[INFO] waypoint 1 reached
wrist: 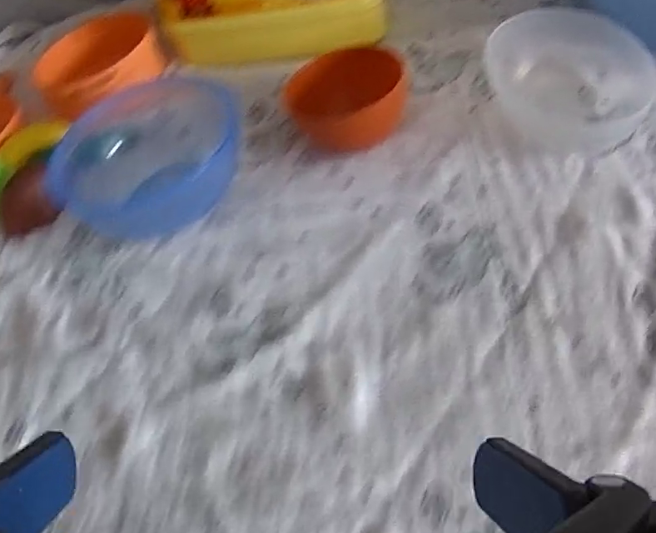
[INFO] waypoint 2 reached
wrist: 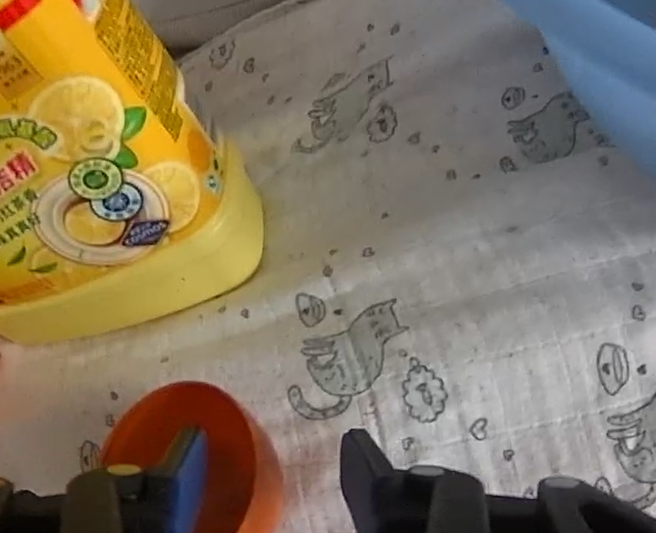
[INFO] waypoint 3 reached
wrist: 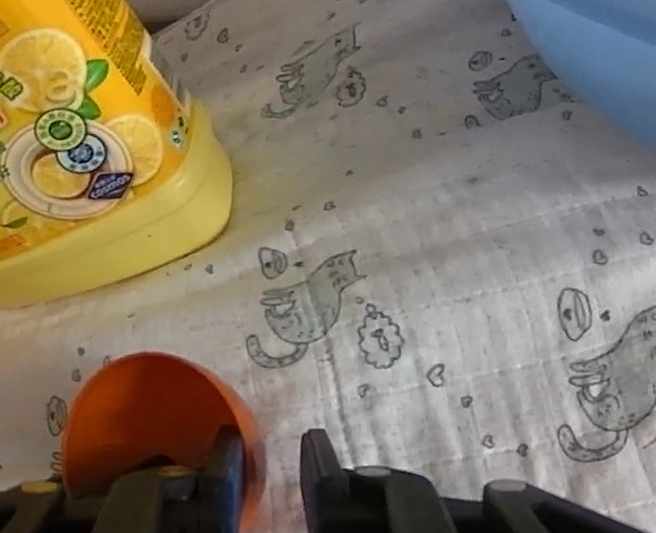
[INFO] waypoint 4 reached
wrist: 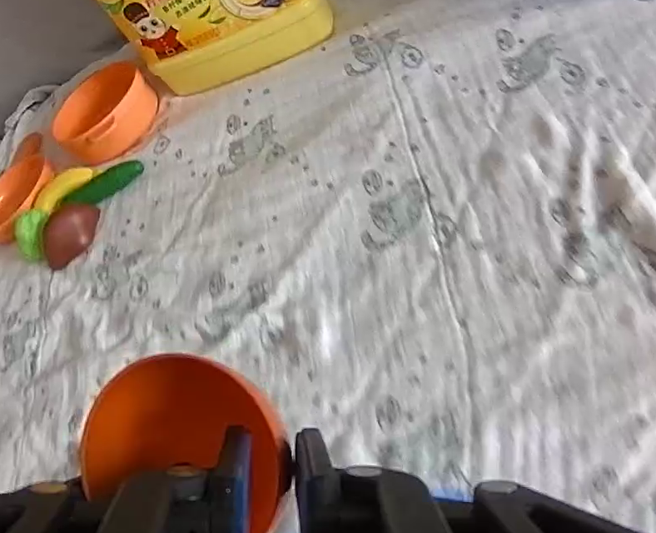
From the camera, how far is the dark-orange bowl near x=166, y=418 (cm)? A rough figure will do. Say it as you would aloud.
sixteen centimetres
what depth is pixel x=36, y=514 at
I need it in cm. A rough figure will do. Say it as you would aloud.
eight centimetres
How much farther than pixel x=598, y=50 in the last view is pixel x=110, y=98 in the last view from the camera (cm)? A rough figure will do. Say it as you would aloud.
eighteen centimetres
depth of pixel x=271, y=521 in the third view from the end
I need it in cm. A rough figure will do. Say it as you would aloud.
seventeen centimetres
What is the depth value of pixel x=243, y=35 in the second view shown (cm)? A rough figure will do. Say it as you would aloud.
twenty-eight centimetres
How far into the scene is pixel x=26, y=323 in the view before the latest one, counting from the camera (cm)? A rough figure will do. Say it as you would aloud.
twenty-six centimetres
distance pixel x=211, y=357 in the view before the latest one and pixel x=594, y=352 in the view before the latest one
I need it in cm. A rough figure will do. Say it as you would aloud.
thirteen centimetres
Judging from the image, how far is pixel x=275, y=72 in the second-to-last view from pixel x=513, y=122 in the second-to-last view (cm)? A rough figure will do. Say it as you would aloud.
eleven centimetres
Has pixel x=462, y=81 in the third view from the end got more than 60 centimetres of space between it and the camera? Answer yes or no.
no
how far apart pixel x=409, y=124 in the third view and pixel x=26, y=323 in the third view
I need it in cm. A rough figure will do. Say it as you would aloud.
nineteen centimetres
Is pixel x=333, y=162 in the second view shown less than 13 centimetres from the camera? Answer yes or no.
no
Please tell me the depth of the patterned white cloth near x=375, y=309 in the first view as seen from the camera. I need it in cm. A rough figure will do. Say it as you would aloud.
twenty-seven centimetres
